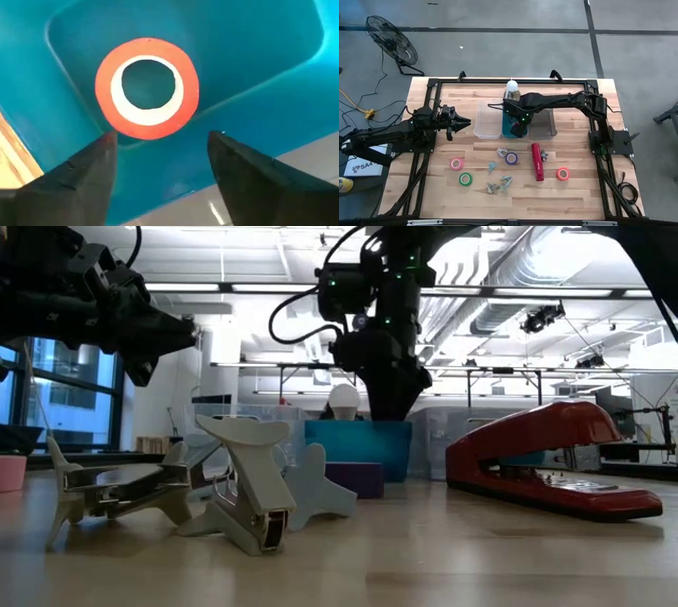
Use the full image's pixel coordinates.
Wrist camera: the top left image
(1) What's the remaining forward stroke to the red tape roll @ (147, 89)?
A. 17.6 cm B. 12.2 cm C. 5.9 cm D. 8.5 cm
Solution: C
